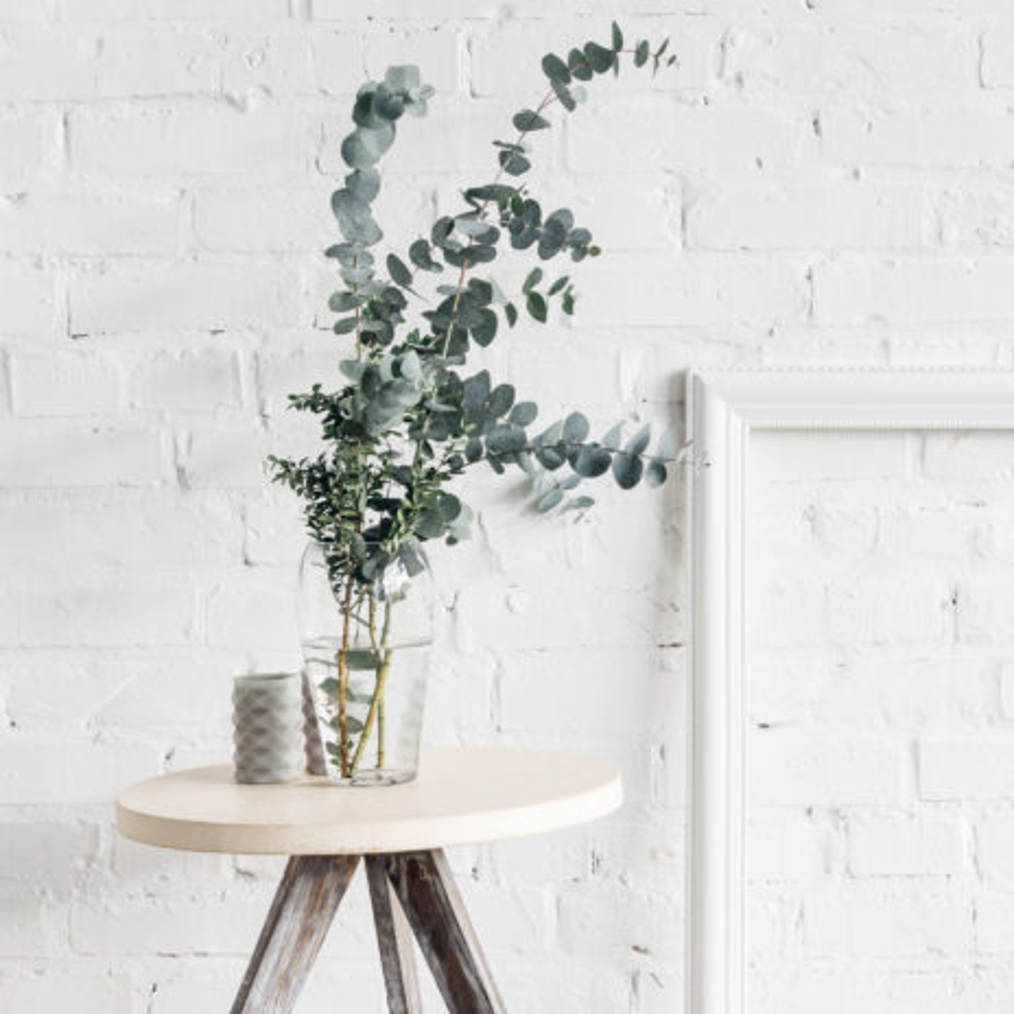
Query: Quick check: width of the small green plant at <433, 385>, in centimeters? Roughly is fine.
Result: 34cm
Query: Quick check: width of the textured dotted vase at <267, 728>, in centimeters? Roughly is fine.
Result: 6cm
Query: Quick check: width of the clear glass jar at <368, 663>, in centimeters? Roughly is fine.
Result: 11cm
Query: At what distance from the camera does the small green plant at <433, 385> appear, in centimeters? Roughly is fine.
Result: 211cm
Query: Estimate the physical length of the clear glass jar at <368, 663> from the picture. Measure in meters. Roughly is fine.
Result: 0.20m
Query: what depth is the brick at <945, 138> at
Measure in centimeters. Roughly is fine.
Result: 234cm
